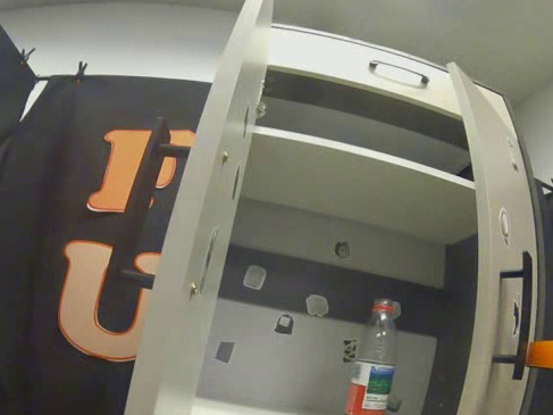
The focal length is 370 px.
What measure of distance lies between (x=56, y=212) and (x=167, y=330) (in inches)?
35.29

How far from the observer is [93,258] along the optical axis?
84.8cm

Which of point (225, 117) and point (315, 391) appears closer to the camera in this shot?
point (225, 117)

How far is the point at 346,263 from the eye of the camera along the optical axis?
80.7 centimetres

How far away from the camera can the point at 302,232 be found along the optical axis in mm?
815

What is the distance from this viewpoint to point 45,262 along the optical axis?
828 millimetres

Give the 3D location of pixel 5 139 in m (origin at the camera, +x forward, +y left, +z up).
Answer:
(0.839, 0.763, 0.282)

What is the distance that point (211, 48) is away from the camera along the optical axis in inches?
57.67

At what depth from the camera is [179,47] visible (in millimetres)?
1451

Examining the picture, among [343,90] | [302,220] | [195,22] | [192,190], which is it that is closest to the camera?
[192,190]

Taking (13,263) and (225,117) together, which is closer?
(225,117)

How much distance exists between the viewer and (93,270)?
2.757 ft

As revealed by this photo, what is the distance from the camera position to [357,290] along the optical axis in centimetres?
79.1

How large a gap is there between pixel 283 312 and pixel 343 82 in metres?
0.54

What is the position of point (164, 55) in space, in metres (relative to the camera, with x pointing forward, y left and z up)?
(1.431, 0.445, 0.790)

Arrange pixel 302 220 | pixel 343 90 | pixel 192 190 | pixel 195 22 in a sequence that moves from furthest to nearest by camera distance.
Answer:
pixel 195 22 > pixel 302 220 > pixel 343 90 > pixel 192 190

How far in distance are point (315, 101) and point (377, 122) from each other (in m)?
0.13

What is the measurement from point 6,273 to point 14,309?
11.6cm

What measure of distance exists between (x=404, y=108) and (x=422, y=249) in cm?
40.3

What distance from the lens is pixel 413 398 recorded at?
0.72 meters

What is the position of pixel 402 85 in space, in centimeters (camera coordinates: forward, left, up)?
(58.5, -22.5, 25.1)

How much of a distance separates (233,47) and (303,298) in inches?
24.90

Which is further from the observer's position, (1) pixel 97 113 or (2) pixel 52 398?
(1) pixel 97 113
